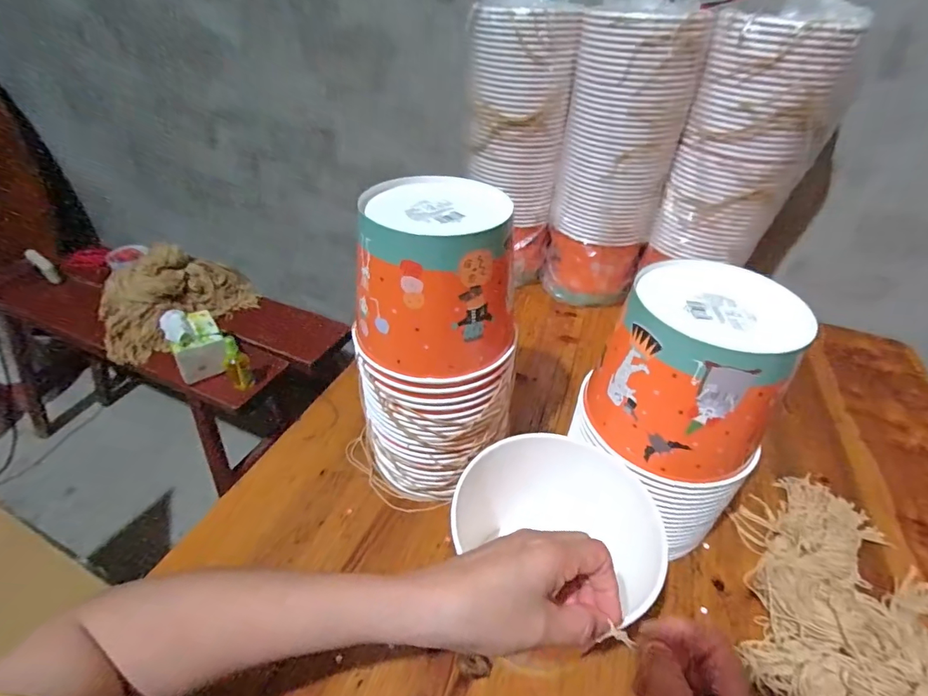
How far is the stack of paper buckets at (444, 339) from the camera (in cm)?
45.7
